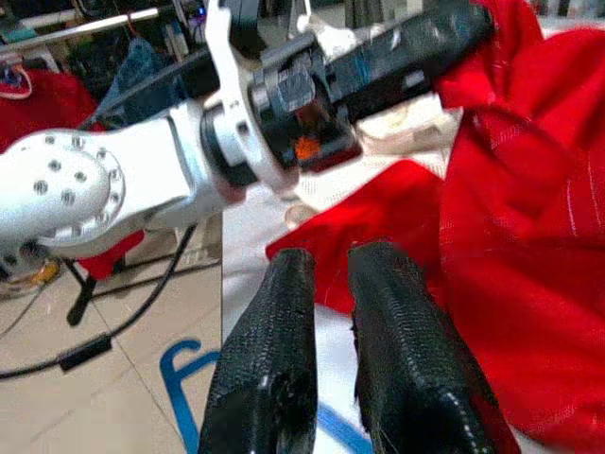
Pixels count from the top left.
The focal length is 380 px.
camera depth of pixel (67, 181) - 164 millimetres.
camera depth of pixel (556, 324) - 139 millimetres.
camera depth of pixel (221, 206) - 192 millimetres.
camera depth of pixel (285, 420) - 57 millimetres.
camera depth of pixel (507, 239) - 147 millimetres.
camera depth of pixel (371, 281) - 79 millimetres.
